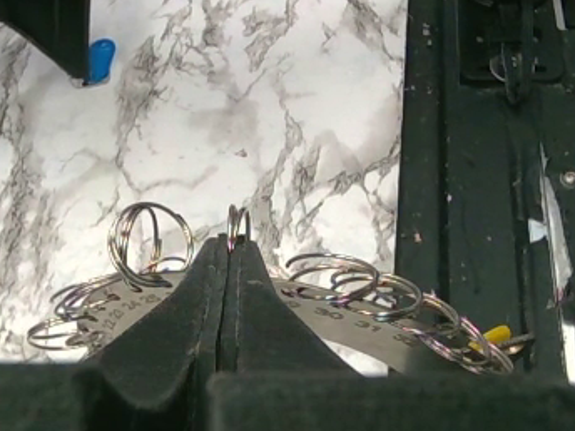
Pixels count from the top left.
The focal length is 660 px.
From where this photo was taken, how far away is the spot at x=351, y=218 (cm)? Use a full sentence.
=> The image puts the spot at x=351, y=218 at a depth of 41.7 centimetres.
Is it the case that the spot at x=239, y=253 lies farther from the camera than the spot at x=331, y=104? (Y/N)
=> N
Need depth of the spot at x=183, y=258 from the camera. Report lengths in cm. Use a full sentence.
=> The spot at x=183, y=258 has a depth from the camera of 41.4 centimetres.
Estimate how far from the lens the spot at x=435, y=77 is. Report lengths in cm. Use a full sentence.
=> The range from the camera to the spot at x=435, y=77 is 47.7 centimetres.
